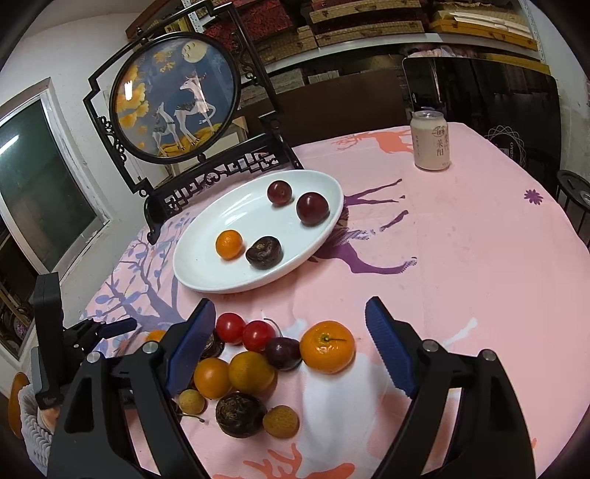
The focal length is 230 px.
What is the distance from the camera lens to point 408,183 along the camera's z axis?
0.295 metres

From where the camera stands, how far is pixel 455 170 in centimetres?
27.9

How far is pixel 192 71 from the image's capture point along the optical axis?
33.8 cm

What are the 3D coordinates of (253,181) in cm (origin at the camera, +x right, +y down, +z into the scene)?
(-7.0, -11.0, 40.6)

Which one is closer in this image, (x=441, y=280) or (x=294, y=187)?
(x=441, y=280)

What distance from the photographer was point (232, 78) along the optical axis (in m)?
0.368

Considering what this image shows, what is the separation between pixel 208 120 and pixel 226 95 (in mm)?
66

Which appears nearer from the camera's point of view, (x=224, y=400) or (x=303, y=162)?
(x=224, y=400)

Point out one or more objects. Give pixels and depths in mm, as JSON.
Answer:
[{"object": "pale drink can", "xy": [431, 140], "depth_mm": 268}, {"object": "small mandarin", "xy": [229, 244], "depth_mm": 278}, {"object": "black stand", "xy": [177, 99], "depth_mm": 365}, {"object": "white plate", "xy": [236, 210], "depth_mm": 393}]

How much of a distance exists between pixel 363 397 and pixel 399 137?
496mm

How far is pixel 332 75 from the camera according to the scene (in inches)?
35.14

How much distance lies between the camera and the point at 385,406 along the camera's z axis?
0.116 meters

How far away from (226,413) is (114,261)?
1.343 m

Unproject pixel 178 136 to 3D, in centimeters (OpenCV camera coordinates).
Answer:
(-24.7, -22.6, 41.0)

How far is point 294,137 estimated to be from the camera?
110.6 cm

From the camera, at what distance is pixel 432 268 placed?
0.183 meters

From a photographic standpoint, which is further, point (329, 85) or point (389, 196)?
point (329, 85)

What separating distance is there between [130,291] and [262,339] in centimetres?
33.2
